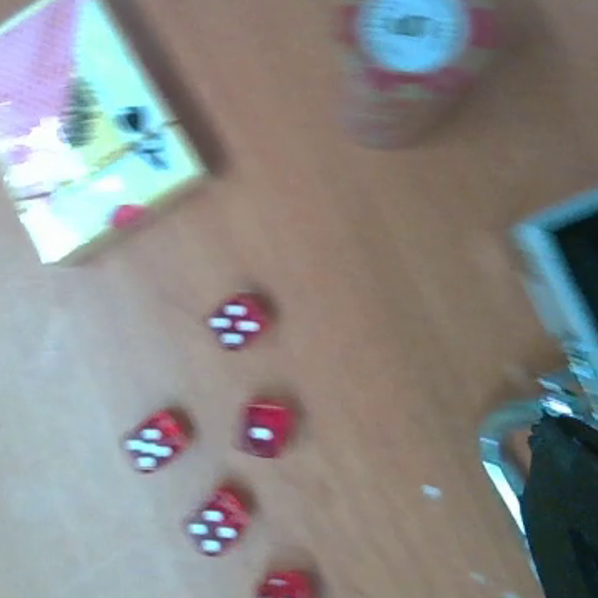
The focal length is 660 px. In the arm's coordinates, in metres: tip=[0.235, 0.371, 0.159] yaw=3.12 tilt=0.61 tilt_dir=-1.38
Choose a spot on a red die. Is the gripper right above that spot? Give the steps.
Red die: pixel (240, 318)
Where the gripper would land: (276, 367)
Offset right in the image ≈ -0.011 m
Offset up in the image ≈ 0.017 m
Image right, in the arm's axes = (cos(yaw), sin(yaw)) = (cos(3.12), sin(3.12)) = (-1.000, 0.022)
Image up, in the arm's axes = (-sin(yaw), cos(yaw)) = (-0.022, -1.000)
Move = offset right × image right + offset up × image up = -0.011 × (-1.000, 0.022) + 0.017 × (-0.022, -1.000) = (0.011, -0.017) m
New position = tip + move = (0.235, 0.371) + (0.011, -0.017) = (0.246, 0.354) m
Distance to move = √(0.011² + (-0.017)²) = 0.02025 m
Lined up (within 0.02 m)? 0.02025 ≥ 0.02, so no
